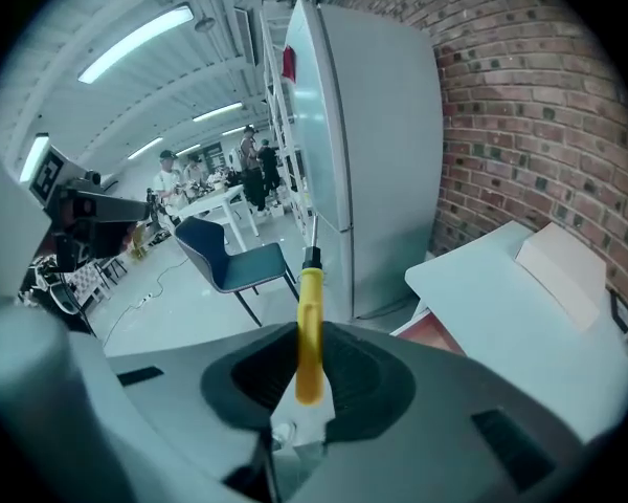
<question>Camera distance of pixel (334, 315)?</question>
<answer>103.9 centimetres.</answer>
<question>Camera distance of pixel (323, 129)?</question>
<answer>42.6 centimetres.</answer>
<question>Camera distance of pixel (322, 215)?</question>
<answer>75.9 centimetres.</answer>
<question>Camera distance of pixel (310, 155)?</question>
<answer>66.8 centimetres.</answer>
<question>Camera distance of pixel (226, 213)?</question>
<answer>136.1 centimetres.</answer>
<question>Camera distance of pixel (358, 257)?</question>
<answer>68.6 centimetres.</answer>
